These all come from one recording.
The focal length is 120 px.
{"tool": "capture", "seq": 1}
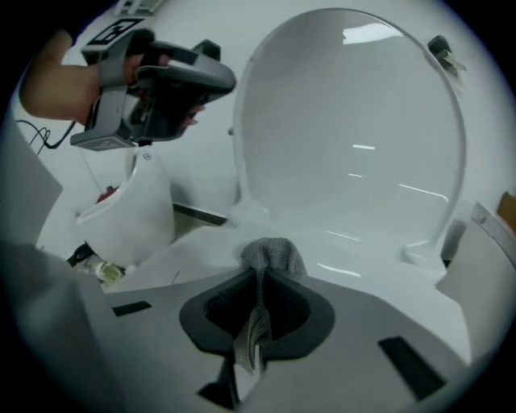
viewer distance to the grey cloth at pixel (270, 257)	10.3 cm
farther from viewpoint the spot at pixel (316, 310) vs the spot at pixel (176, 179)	the spot at pixel (176, 179)
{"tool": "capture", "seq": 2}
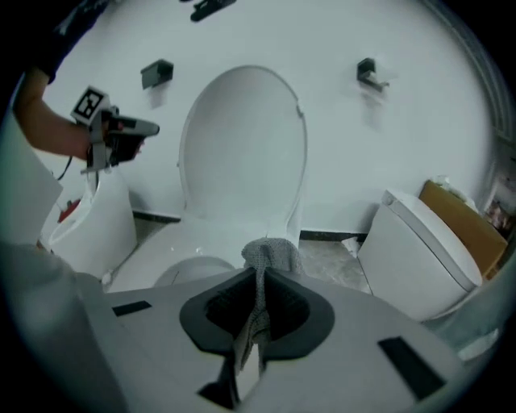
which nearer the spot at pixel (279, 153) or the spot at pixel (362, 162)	the spot at pixel (279, 153)
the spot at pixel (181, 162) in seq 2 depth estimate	31.2 cm
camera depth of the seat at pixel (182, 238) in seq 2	27.3 cm
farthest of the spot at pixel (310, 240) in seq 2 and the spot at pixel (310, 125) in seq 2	the spot at pixel (310, 240) in seq 2
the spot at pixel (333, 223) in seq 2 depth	78.8 cm
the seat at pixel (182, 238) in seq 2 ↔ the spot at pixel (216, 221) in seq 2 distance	9.6 cm
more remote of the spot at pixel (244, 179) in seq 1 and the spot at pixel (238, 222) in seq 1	the spot at pixel (244, 179) in seq 1
